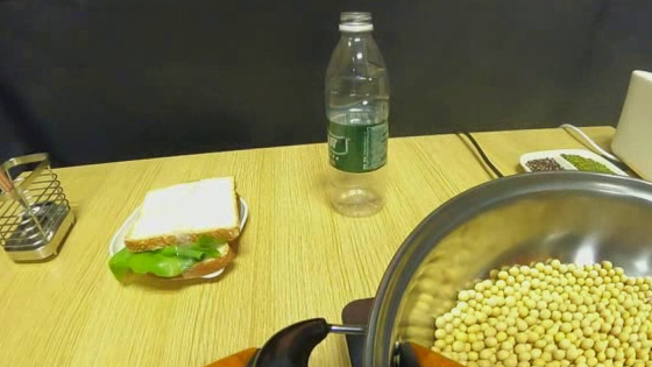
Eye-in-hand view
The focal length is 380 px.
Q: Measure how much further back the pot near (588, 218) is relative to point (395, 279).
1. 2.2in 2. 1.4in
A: 1.
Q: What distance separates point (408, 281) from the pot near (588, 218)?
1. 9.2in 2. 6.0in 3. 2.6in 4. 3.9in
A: 2.
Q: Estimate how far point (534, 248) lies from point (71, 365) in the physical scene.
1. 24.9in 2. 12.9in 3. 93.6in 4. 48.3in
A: 2.
